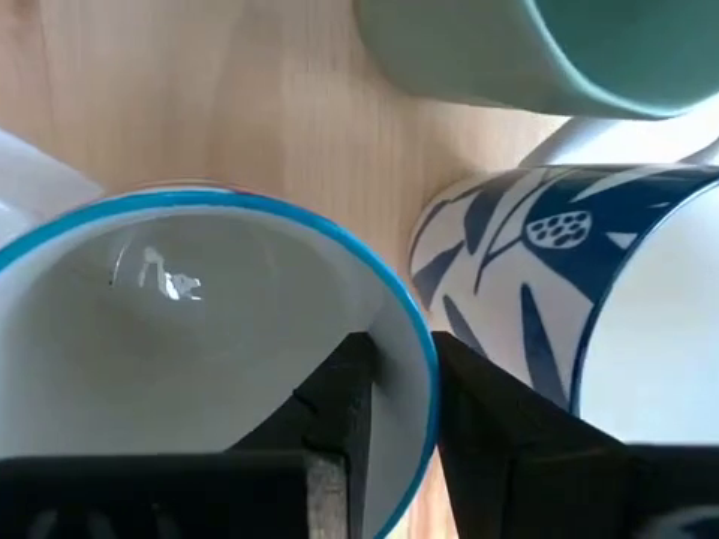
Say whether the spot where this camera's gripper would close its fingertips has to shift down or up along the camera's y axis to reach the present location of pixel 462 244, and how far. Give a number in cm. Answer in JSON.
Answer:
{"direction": "up", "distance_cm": 2.7}

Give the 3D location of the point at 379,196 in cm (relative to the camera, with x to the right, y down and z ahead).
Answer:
(0.8, -2.9, 19.6)

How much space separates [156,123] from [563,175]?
0.130 m

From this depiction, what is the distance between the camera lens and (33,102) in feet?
0.488

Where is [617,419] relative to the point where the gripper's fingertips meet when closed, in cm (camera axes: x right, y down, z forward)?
(5.1, 1.7, 0.5)

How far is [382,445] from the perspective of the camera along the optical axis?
0.108m

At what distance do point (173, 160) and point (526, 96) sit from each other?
4.56 inches

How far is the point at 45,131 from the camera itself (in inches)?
5.98

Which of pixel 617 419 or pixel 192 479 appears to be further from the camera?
pixel 617 419

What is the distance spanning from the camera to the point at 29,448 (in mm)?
105

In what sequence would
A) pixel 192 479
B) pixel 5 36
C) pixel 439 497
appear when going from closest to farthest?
pixel 192 479
pixel 5 36
pixel 439 497

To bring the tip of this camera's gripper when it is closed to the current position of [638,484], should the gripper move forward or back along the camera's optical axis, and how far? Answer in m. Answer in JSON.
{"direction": "back", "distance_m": 0.070}

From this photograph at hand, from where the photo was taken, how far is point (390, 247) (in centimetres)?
20.2

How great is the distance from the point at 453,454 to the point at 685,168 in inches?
3.37

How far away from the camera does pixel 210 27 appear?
0.160 metres

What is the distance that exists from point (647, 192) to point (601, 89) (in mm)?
25

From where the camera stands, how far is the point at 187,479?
0.035m

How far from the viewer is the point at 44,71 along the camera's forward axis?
0.484 ft

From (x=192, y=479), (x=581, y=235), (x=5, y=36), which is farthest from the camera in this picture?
(x=5, y=36)

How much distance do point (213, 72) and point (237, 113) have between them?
0.59 inches

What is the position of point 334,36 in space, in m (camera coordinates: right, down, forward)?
(-0.009, -0.084, 0.174)

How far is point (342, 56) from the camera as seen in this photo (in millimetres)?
177

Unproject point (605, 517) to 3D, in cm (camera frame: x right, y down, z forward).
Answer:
(2.2, 2.2, 4.3)

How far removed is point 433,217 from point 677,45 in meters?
0.090

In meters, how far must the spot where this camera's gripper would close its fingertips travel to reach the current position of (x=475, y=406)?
0.036

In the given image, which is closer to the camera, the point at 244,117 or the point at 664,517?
the point at 664,517
